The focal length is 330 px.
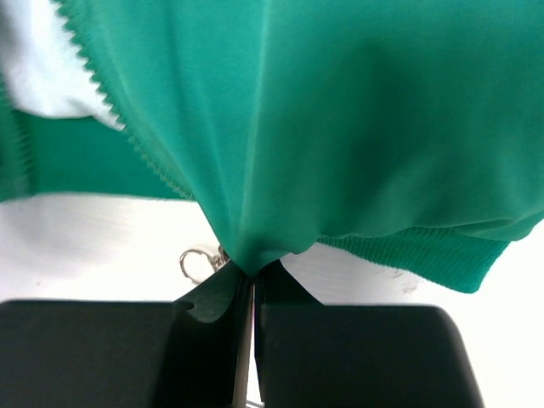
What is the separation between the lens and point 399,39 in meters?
0.10

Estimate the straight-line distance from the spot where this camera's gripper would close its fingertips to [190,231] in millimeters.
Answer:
35

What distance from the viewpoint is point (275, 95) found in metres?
0.10

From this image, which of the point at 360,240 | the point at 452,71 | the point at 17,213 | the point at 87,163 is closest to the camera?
the point at 452,71

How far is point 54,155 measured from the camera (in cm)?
16.0

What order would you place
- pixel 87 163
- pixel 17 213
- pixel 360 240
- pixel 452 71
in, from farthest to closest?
pixel 17 213
pixel 87 163
pixel 360 240
pixel 452 71

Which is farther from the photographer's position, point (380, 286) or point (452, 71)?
point (380, 286)

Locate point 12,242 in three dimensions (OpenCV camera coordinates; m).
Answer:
(-0.156, 0.020, 0.197)

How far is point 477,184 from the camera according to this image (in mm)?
108

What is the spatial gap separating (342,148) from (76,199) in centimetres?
14.1

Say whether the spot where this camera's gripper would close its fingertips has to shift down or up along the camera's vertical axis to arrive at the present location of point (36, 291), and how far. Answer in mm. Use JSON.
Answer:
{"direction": "down", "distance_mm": 35}

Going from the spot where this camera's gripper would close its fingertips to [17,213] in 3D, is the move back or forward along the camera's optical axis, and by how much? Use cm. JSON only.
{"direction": "forward", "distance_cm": 3.8}

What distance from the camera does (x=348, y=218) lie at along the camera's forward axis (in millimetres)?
118

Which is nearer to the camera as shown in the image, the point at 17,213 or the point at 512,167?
the point at 512,167

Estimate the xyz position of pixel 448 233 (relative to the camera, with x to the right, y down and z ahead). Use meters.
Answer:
(0.065, 0.009, 0.122)

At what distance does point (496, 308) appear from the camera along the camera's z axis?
0.13 m

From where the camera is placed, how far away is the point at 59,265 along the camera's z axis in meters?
0.19

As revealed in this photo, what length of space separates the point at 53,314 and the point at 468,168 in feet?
0.38

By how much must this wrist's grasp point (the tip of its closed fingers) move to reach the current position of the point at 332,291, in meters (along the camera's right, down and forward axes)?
(0.034, 0.020, 0.001)

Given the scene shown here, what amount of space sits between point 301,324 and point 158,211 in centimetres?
14.1

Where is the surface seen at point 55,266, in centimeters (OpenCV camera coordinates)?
(-12.8, 3.4, 19.4)

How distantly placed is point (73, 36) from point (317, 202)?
0.11m

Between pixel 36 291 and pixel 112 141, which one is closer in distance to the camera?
pixel 112 141

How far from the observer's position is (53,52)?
13.3 cm

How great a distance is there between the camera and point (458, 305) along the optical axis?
0.14 meters

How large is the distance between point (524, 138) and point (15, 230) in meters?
0.25
